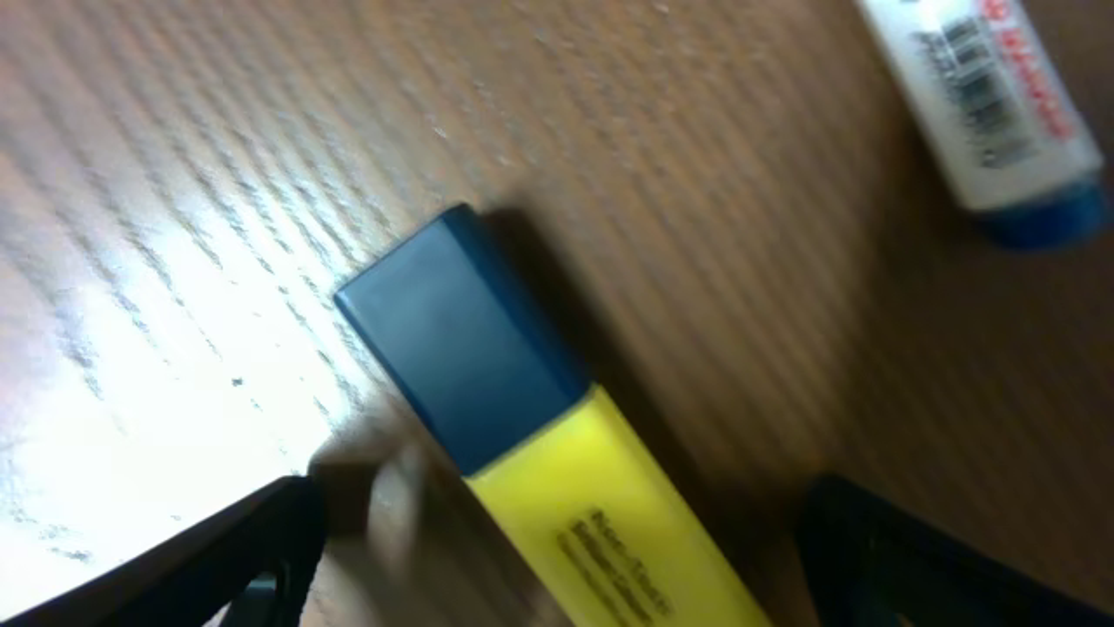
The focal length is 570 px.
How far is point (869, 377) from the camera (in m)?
0.095
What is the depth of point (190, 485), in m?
0.099
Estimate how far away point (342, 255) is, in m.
0.094
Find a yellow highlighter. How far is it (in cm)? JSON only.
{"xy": [592, 505], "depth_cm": 8.1}
